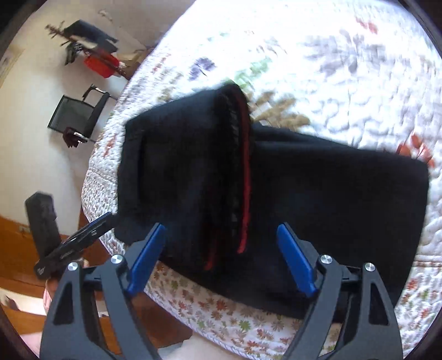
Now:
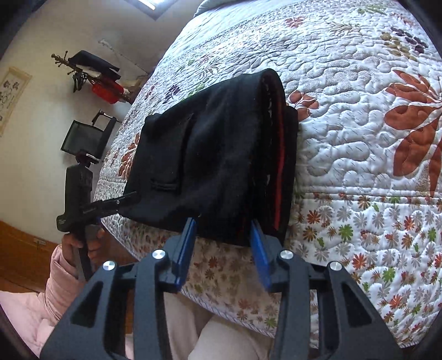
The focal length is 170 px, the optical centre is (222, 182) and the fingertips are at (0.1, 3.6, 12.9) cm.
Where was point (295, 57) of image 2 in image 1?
[398, 79]
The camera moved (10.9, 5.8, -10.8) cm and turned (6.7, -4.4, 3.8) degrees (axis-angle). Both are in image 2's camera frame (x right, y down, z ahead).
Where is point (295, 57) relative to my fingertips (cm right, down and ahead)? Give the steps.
Same point in image 1: (398, 79)
Lens distortion: too large to triangulate
Estimated depth ≈ 19.2 cm
Right of the camera ≈ 11.3 cm
Down from the camera ≈ -19.2 cm
Offset = (right, down, depth) - fingertips = (11.3, -19.2, 19.2) - (0.1, 3.6, 12.9) = (11.2, -22.8, 6.3) cm
Would closing now pinch that exact spot? no
